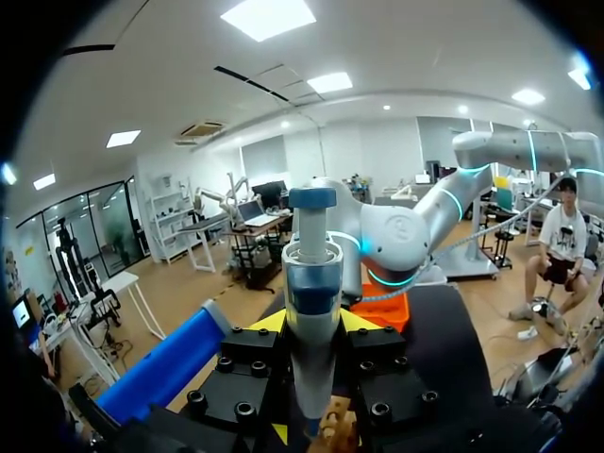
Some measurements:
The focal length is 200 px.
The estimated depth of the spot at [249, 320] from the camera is 174.4 cm.
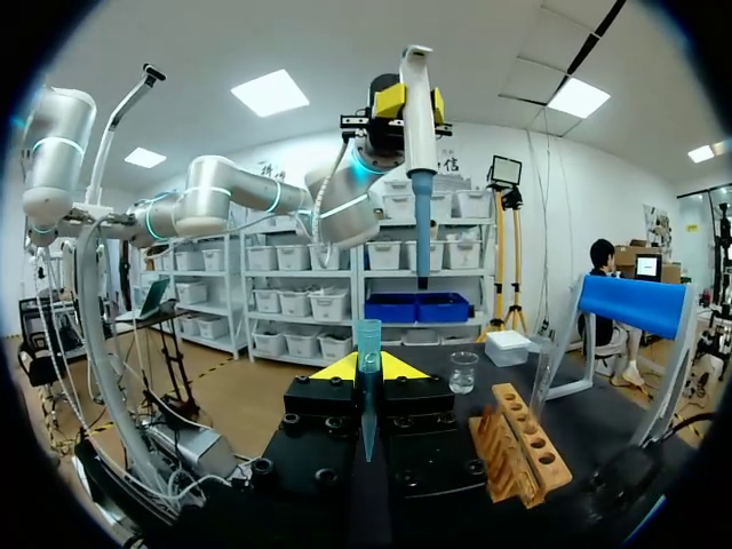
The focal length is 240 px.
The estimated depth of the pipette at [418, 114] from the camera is 16.2 cm.
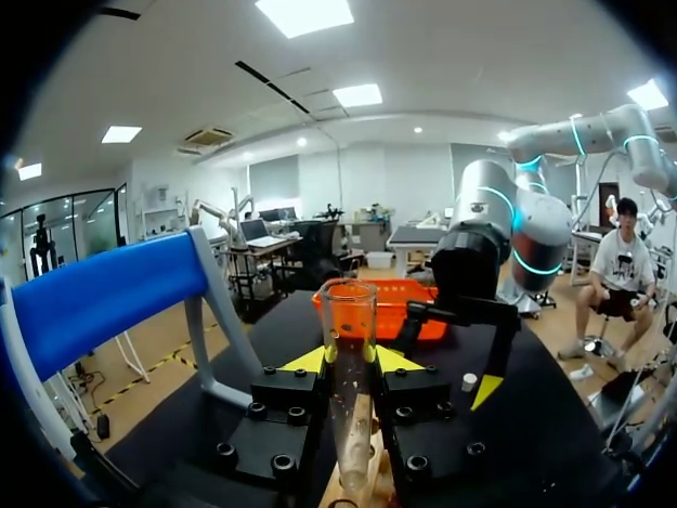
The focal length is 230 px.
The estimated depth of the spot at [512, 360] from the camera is 30.7 cm.
